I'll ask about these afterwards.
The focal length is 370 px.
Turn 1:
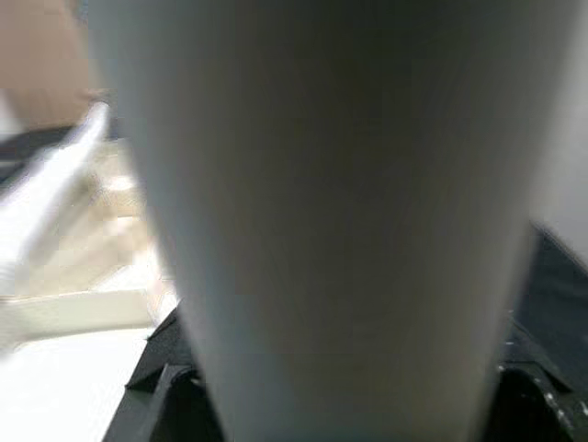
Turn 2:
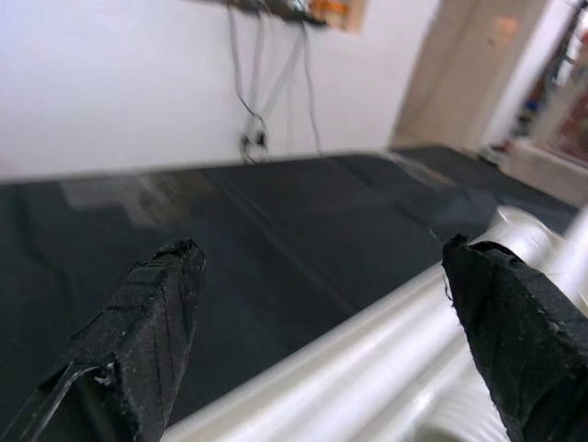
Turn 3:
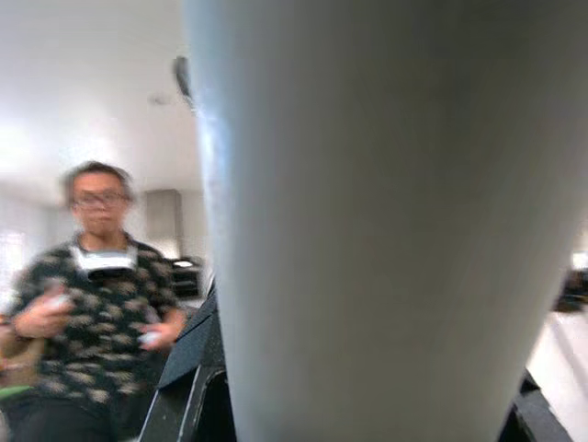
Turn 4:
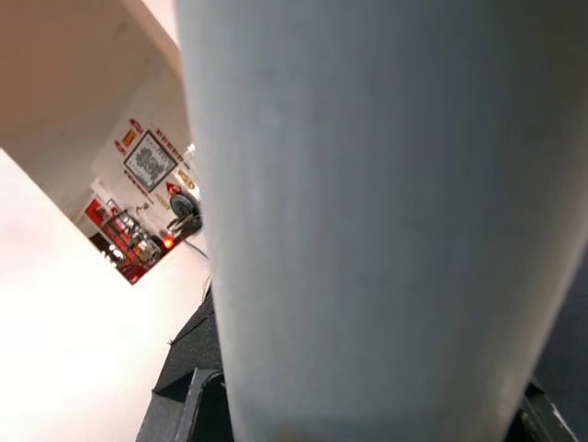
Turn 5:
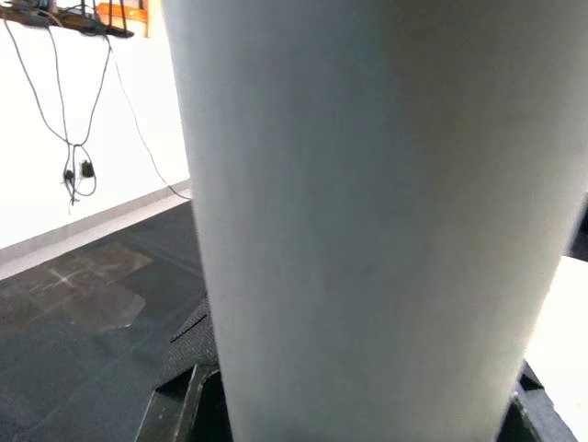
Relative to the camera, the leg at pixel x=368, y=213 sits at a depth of 4.6 centimetres.
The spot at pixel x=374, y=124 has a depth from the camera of 4.3 centimetres.
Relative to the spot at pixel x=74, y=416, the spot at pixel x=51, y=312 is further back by 8.0 centimetres.
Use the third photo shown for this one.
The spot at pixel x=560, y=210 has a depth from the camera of 4.4 centimetres.
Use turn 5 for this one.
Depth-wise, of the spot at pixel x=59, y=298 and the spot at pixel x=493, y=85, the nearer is the spot at pixel x=493, y=85.
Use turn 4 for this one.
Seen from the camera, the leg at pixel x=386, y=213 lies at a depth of 4.1 centimetres.
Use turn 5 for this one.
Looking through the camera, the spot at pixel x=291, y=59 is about 4.2 centimetres away.
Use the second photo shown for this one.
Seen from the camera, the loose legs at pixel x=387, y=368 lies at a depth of 22.2 centimetres.
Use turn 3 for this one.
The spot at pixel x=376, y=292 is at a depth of 4.6 centimetres.
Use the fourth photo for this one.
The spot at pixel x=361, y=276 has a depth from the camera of 4.5 centimetres.
